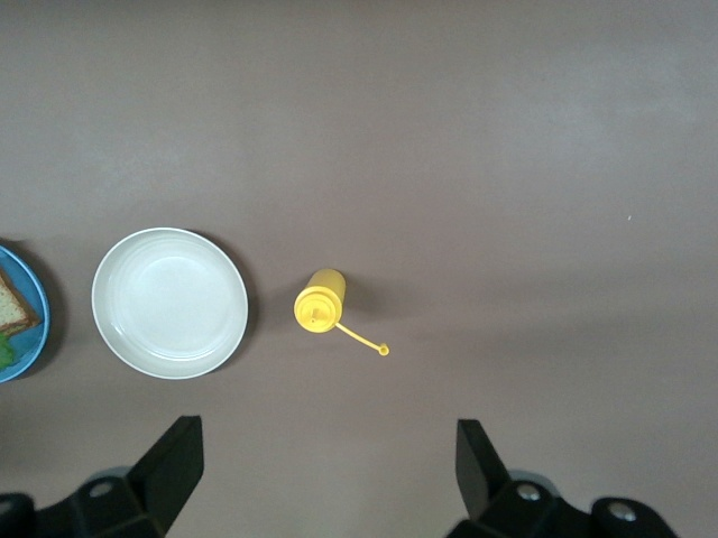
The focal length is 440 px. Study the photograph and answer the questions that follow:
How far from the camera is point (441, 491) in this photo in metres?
0.619

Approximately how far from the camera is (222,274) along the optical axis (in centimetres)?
56.2

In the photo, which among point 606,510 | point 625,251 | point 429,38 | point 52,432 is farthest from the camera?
point 52,432

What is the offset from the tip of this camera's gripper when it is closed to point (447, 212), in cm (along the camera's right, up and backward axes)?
(12.0, 13.4, -39.2)

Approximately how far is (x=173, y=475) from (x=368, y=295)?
0.450 m

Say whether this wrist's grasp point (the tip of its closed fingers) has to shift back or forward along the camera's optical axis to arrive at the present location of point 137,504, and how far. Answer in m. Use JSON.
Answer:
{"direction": "back", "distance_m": 0.058}

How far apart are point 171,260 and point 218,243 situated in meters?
0.065

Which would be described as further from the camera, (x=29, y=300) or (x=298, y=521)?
(x=298, y=521)

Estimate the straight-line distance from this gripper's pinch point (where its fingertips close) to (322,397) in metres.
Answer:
0.449

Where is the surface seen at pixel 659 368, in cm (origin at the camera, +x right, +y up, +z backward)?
(40.8, -13.4, -59.0)

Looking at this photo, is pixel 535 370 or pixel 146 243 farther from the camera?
pixel 535 370

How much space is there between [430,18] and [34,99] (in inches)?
19.58

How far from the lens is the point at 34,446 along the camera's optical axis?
1.995 ft

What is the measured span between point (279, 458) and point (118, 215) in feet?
1.297

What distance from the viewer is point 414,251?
562 millimetres

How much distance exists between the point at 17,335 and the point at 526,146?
2.333 feet

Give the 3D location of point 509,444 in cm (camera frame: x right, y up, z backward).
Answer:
(20.8, -24.5, -60.7)

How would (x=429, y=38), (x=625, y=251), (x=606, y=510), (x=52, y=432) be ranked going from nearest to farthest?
(x=606, y=510) < (x=429, y=38) < (x=625, y=251) < (x=52, y=432)

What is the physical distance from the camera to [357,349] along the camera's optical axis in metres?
0.584

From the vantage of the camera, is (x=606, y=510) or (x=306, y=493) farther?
(x=306, y=493)

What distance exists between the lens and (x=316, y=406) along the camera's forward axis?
1.961ft

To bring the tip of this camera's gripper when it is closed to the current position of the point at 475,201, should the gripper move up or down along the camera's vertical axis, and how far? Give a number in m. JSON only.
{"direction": "up", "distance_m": 0.149}

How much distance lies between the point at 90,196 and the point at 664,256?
0.751 m

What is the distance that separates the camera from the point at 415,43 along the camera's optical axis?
0.524m

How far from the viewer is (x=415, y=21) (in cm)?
52.0

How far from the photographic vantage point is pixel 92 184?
21.67 inches

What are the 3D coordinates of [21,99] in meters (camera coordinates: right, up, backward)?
(-0.421, 0.213, -0.533)
